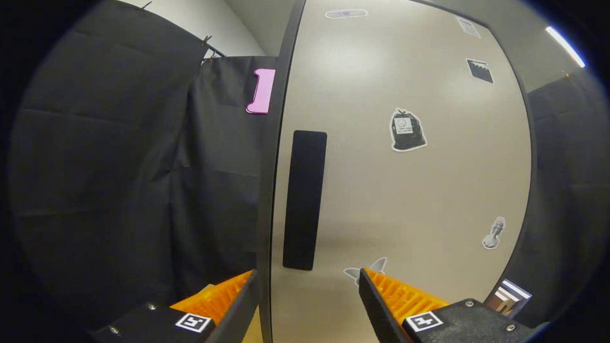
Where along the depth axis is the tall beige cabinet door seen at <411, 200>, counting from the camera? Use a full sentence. Looking through the camera, the tall beige cabinet door seen at <411, 200> is about 0.185 metres away.
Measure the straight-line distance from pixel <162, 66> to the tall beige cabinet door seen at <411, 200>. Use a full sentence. The distance from pixel <162, 66> to the tall beige cabinet door seen at <411, 200> is 1.127 metres.
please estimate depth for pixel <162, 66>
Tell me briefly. Pixel <162, 66> sits 0.697 metres from the camera.
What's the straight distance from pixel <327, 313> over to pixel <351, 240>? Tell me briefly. Going straight from pixel <327, 313> to pixel <351, 240> covers 0.116 metres.
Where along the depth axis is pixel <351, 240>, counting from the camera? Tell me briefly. The camera is separated from pixel <351, 240> by 0.190 metres.
